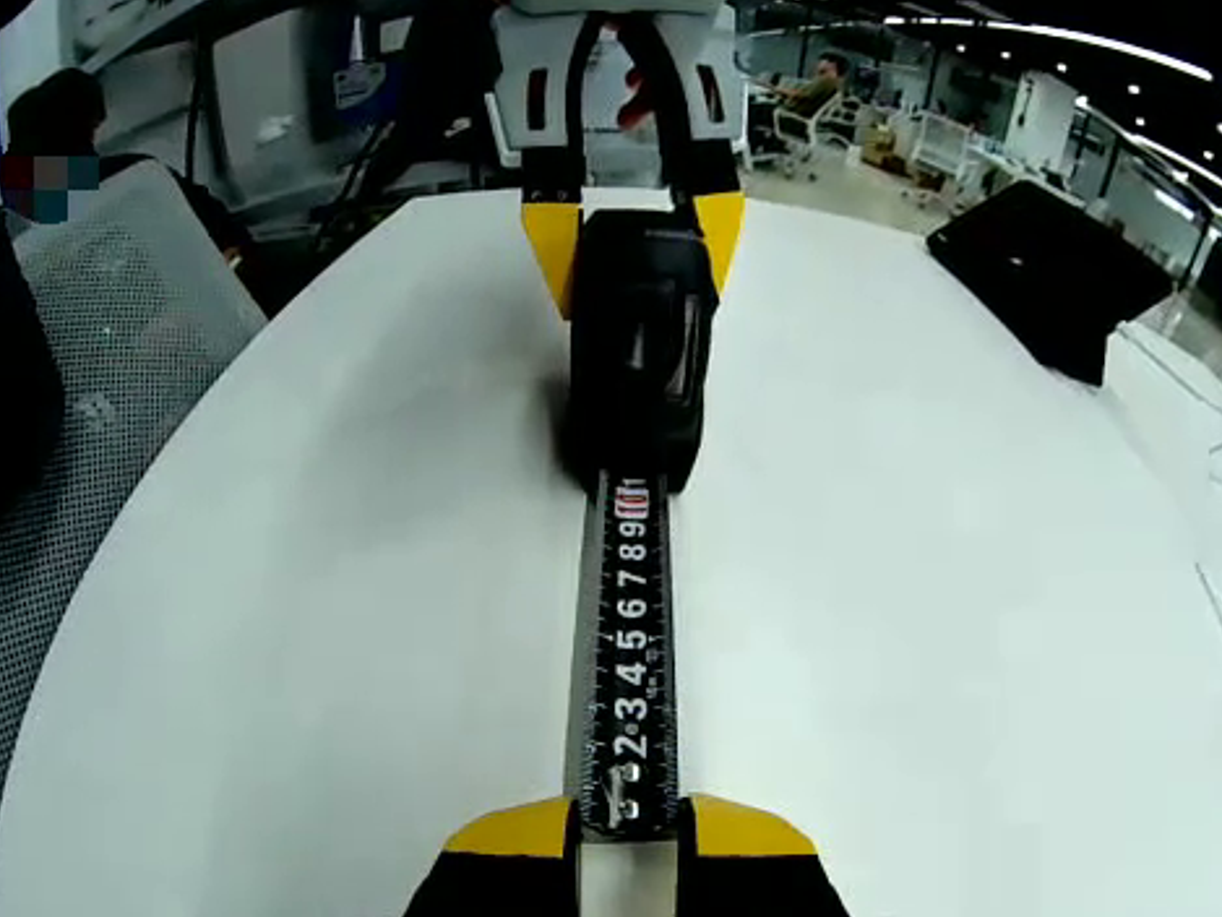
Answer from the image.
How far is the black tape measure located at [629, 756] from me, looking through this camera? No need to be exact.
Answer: 5 in.
